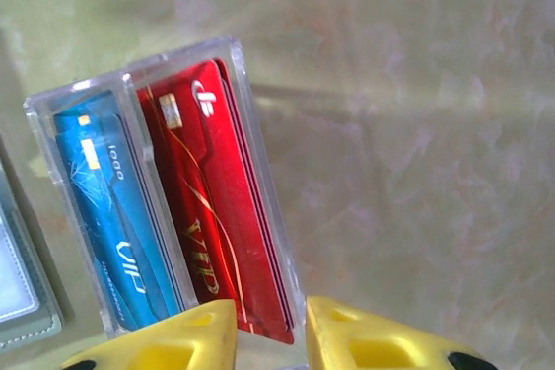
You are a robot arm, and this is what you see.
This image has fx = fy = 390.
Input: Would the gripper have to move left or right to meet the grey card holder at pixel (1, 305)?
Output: Left.
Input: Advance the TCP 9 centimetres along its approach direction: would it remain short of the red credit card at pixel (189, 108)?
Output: Nope.
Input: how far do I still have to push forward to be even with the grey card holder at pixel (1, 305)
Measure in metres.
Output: 0.051 metres.
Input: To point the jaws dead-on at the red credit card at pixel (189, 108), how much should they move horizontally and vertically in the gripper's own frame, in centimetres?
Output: Left 2.4 centimetres and up 3.9 centimetres.
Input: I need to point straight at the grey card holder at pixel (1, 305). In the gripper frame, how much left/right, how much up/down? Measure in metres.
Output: Left 0.112 metres and down 0.048 metres.
